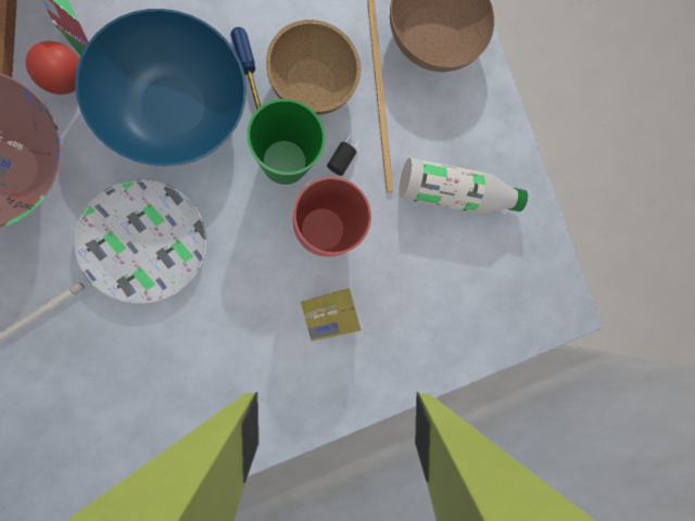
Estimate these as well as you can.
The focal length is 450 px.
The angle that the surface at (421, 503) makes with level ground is 90°.
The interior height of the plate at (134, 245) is 1.2 centimetres.
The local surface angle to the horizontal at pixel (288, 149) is 1°.
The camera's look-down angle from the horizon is 80°.
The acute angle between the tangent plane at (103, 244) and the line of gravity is 90°.
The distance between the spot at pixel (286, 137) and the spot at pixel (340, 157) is 7.3 centimetres.
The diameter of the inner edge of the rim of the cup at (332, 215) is 7.8 centimetres.
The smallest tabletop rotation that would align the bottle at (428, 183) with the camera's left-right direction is 9°.
